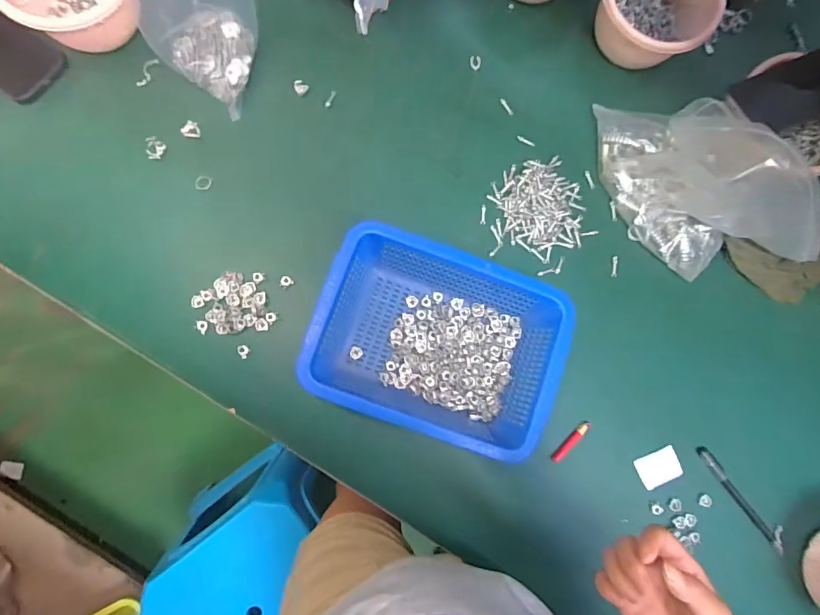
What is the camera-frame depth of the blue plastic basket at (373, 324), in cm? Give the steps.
Edges: (318, 298), (560, 382)
Real size across the view ≈ 29.3 cm
Size in pixels = √((560 - 318)² + (382 - 298)²) = 256 px
Focal length ≈ 470 px
Distance = focal length · real size / size in pixels = 470 · 29.3 / 256 = 53.8 cm
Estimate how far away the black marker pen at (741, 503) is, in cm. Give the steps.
Edges: (698, 446), (783, 547)
Real size across the view ≈ 16.8 cm
Size in pixels = √((783 - 698)² + (547 - 446)²) = 132 px
Distance = focal length · real size / size in pixels = 470 · 16.8 / 132 = 59.8 cm
